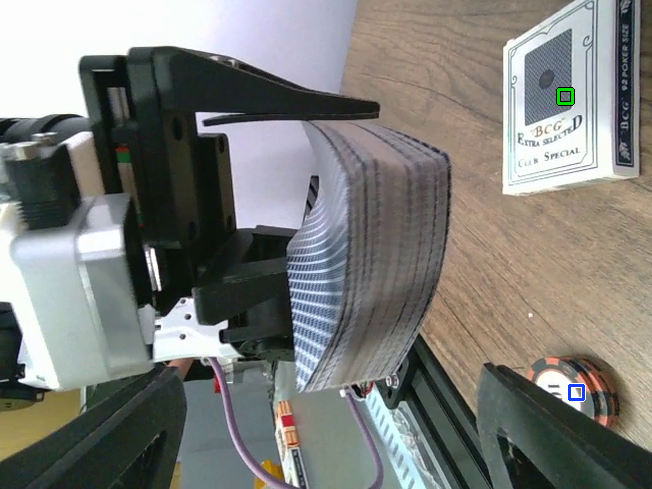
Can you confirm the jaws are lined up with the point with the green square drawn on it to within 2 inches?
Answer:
no
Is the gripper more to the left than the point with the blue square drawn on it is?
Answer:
yes
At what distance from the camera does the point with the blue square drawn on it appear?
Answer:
approx. 7.5 inches
